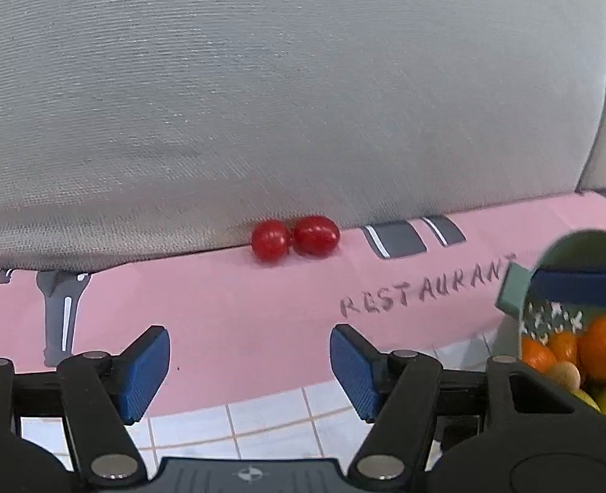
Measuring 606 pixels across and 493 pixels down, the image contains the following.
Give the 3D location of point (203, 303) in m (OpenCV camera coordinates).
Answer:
(-0.067, 0.039, 0.304)

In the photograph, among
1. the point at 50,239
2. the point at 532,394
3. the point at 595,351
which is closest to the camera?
the point at 532,394

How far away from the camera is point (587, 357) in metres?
0.260

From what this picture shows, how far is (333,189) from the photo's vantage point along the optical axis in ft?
1.118

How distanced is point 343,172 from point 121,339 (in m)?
0.196

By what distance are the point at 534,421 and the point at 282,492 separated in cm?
4.5

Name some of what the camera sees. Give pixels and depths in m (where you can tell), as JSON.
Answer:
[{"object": "bowl", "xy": [563, 259]}, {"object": "sofa cushion", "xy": [217, 65], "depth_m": 0.262}, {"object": "pink cloth", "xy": [235, 302], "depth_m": 0.308}]

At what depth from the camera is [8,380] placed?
78 millimetres

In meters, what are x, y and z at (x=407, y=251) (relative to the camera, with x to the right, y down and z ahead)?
(0.083, 0.004, 0.357)

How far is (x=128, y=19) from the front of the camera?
0.230 meters

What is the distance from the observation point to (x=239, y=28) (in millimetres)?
254

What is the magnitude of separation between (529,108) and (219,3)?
27.9cm

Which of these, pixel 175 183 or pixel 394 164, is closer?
pixel 175 183

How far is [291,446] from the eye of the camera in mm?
251

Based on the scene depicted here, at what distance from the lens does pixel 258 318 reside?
0.986ft

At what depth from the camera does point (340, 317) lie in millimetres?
305

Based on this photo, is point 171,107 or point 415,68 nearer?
point 171,107

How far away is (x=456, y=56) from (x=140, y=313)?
0.961 ft
